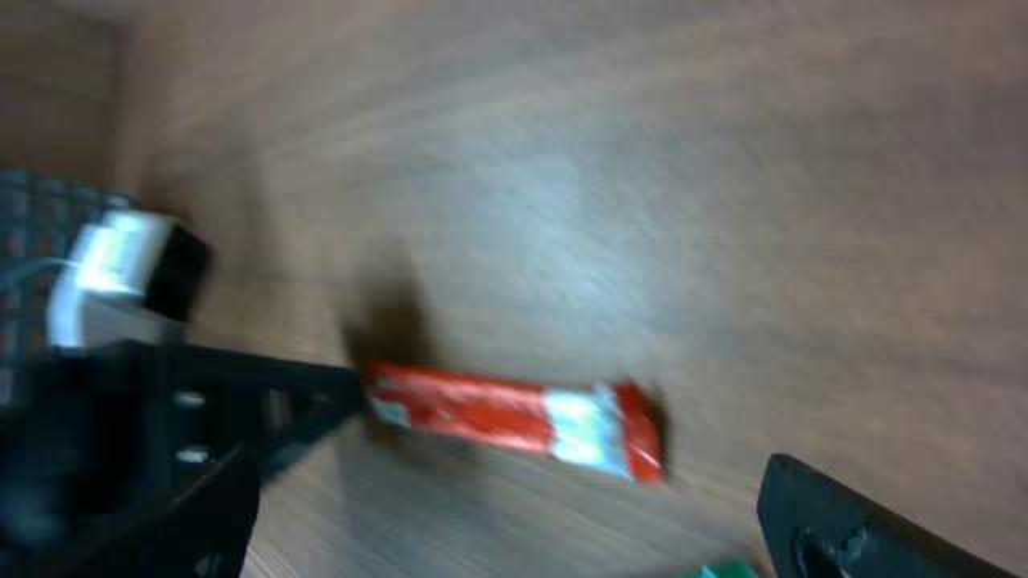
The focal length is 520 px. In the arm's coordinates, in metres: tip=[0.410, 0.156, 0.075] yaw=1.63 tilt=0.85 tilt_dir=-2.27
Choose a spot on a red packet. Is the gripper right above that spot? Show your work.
Red packet: at (583, 426)
Going straight down, the gripper lands at: (687, 425)
Gap right in the picture ≈ -0.028 m
Gap up in the picture ≈ -0.001 m
Picture right, in the arm's axes = (cos(yaw), sin(yaw)) = (cos(1.63), sin(1.63)) = (-0.059, 0.998)
Picture up, in the arm's axes = (-sin(yaw), cos(yaw)) = (-0.998, -0.059)
Move = gap right * picture right + gap up * picture up = -0.028 * (-0.059, 0.998) + (-0.001) * (-0.998, -0.059) = (0.003, -0.028) m
New position = tip + move = (0.410, 0.156) + (0.003, -0.028) = (0.413, 0.128) m
Distance to move = sqrt(0.003^2 + (-0.028)^2) = 0.028 m
Lined up (within 0.02 m)? 0.028 >= 0.02, so no
